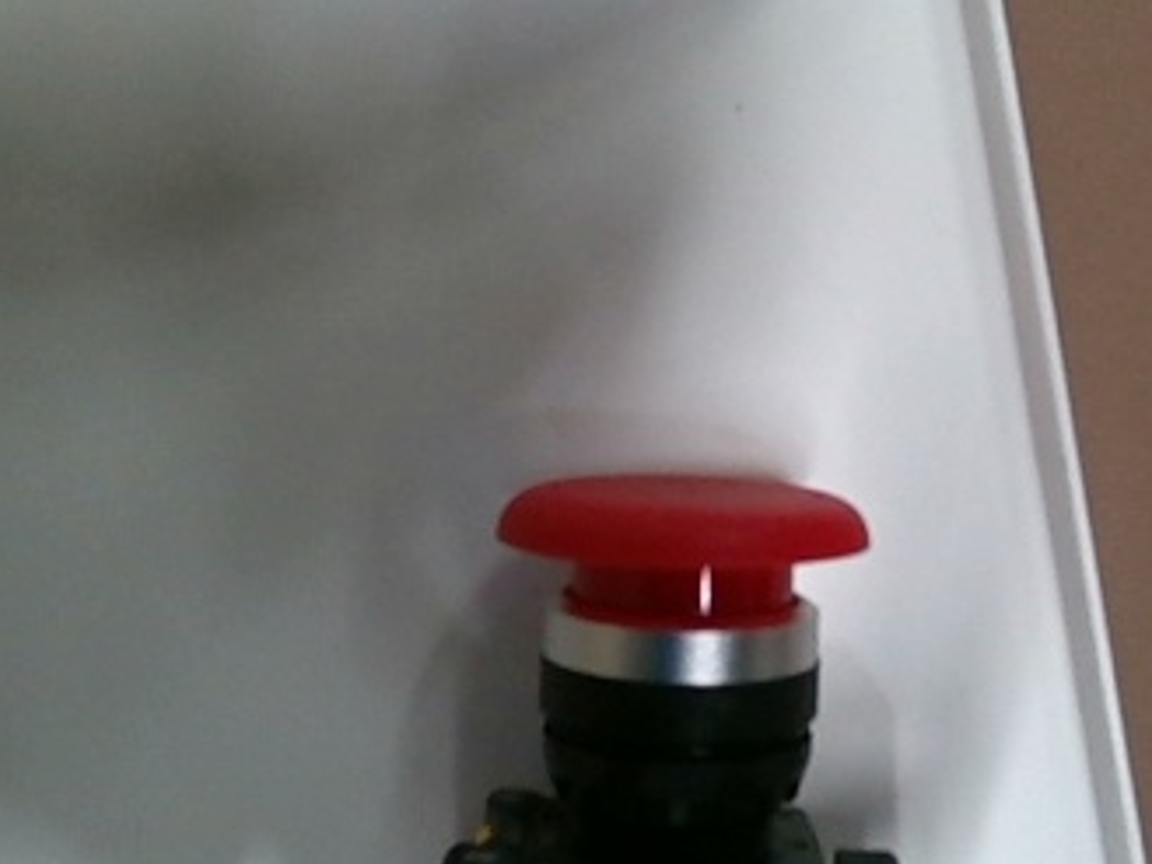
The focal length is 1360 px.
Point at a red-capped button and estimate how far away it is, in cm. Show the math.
Pixel: (674, 554)
Endpoints: (526, 550), (859, 550)
Size in pixels = 859 - 526 = 333 px
Actual size ≈ 3.5 cm
Distance = focal length * actual size / size in pixels = 1360 * 3.5 / 333 = 14.3 cm
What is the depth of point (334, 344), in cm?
15.6
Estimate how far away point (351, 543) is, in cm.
15.7
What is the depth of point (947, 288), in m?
0.164
